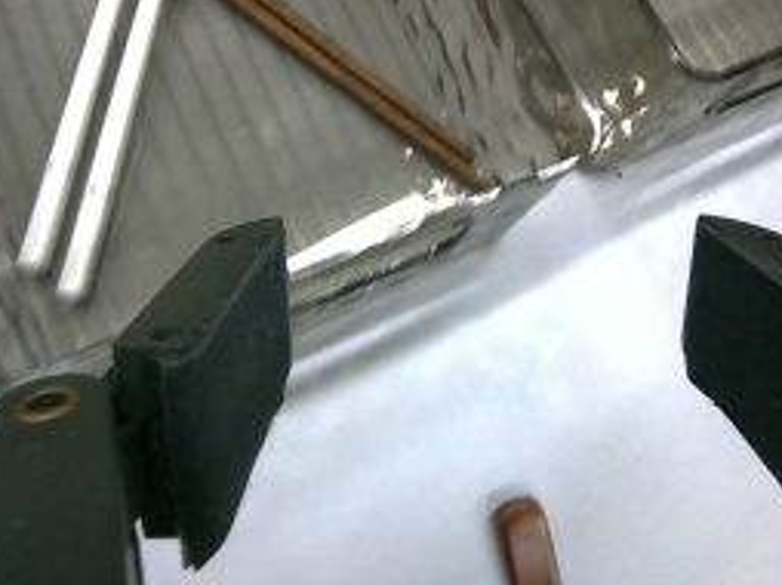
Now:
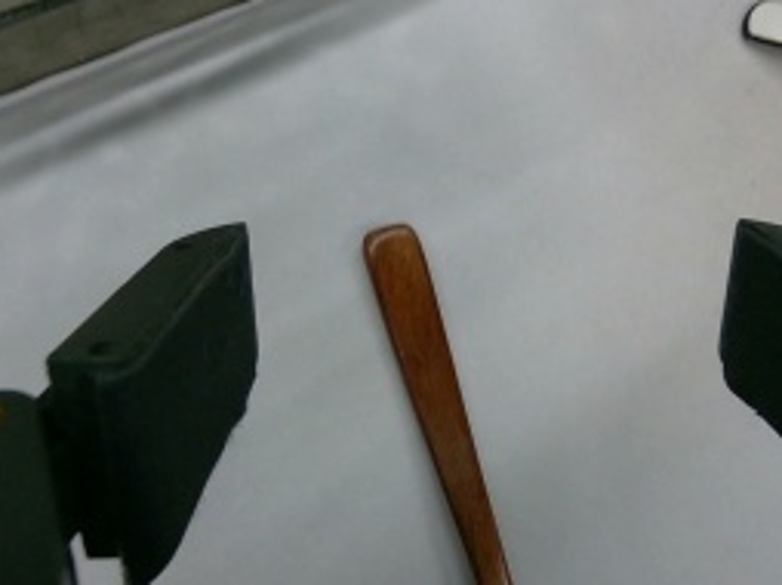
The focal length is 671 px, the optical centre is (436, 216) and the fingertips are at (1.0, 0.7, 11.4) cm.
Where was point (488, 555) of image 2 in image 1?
out of view
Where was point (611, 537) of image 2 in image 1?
out of view
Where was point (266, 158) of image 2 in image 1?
[409, 428]
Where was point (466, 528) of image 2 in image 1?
out of view
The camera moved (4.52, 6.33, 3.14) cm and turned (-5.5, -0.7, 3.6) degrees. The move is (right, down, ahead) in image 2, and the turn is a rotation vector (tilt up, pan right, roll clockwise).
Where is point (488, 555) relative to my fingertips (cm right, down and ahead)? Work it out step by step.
In image 1: out of view, so can't triangulate
Estimated depth ≈ 17.2 cm
Right of the camera = (x - centre x) * depth / focal length = (488 - 436) * 17.2 / 671 = 1.3 cm
Down from the camera = (y - centre y) * depth / focal length = (555 - 216) * 17.2 / 671 = 8.7 cm
Offset = (right, down, depth) - fingertips = (1.3, 8.7, 17.2) - (1.0, 0.7, 11.4) = (0.3, 8.0, 5.8) cm
Between the fingers? no
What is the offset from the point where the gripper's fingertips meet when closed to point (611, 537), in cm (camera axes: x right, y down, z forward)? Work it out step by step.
In image 1: out of view, so can't triangulate
Estimated depth ≈ 17.8 cm
Right of the camera = (x - centre x) * depth / focal length = (611 - 436) * 17.8 / 671 = 4.6 cm
Down from the camera = (y - centre y) * depth / focal length = (537 - 216) * 17.8 / 671 = 8.5 cm
Offset = (right, down, depth) - fingertips = (4.6, 8.5, 17.8) - (1.0, 0.7, 11.4) = (3.6, 7.8, 6.4) cm
Between the fingers? no
